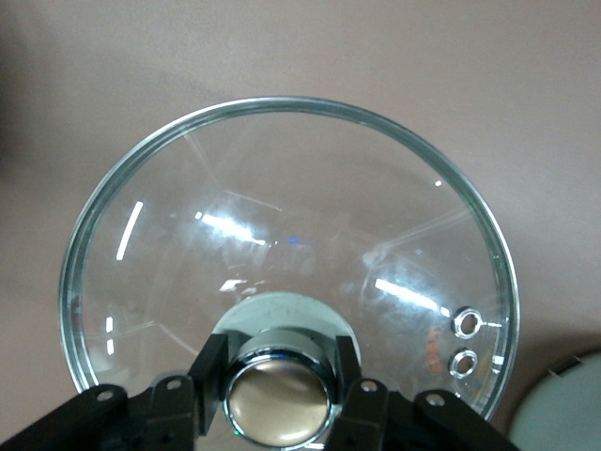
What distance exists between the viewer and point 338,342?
151mm

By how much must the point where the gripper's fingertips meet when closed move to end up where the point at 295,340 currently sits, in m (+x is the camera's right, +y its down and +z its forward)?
(0.007, -0.018, -0.018)

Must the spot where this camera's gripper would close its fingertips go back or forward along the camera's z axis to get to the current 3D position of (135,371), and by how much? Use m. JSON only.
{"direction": "forward", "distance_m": 0.054}

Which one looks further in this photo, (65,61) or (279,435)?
(65,61)

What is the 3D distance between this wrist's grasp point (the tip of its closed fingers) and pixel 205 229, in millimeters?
94

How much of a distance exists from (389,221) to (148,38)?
286 mm

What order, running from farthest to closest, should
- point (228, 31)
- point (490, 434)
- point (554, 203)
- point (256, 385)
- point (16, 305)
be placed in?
1. point (16, 305)
2. point (554, 203)
3. point (228, 31)
4. point (256, 385)
5. point (490, 434)

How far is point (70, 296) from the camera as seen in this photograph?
7.61 inches

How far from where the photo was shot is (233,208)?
22.4cm

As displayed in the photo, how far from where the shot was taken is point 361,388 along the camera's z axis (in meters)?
0.115

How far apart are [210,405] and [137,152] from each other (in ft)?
0.401

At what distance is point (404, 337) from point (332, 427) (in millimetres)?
173

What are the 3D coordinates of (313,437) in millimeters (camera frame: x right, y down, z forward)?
(4, 80, 140)

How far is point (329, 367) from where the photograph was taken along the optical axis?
140 millimetres

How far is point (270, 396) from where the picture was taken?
138 millimetres

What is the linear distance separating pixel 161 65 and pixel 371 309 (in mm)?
301

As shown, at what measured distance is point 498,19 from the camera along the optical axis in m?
0.336

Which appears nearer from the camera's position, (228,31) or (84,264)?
(84,264)

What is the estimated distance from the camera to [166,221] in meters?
0.214

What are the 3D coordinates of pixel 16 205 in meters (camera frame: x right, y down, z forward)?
(-0.311, -0.026, 0.390)

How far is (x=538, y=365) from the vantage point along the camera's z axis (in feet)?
1.375

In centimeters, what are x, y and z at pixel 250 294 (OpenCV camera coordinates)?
(-3.3, 4.0, 22.3)

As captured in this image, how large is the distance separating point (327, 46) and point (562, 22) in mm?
218

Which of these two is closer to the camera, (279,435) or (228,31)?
(279,435)

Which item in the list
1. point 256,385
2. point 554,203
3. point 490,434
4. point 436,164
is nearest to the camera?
point 490,434

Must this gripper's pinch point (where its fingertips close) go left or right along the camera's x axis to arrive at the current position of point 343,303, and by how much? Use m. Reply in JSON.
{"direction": "right", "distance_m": 0.040}

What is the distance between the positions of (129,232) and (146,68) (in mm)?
221
